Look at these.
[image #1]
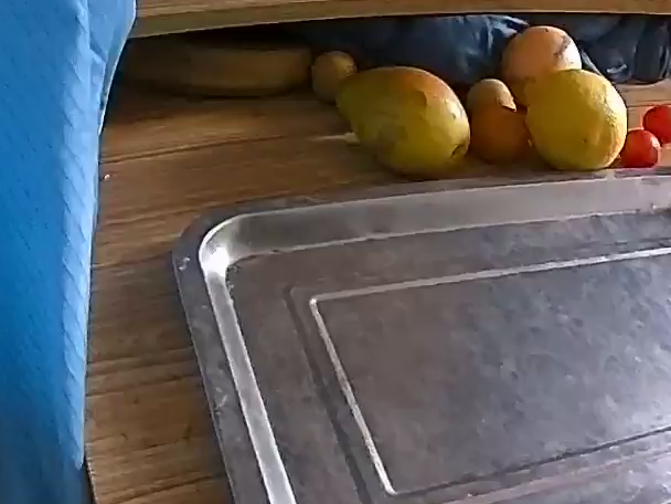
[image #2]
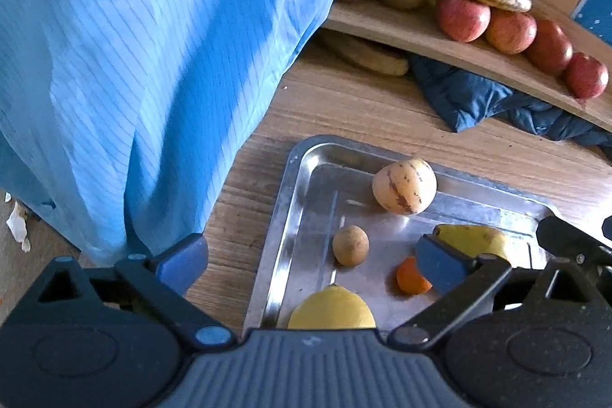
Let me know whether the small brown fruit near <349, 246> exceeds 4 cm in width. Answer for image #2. no
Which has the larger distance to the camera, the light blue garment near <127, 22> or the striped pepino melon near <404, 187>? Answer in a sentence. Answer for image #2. Seen from the camera, of the light blue garment near <127, 22> and the striped pepino melon near <404, 187> the further one is the striped pepino melon.
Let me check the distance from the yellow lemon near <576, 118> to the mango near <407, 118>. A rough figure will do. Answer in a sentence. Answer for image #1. From the yellow lemon near <576, 118> to the mango near <407, 118> it is 9 cm.
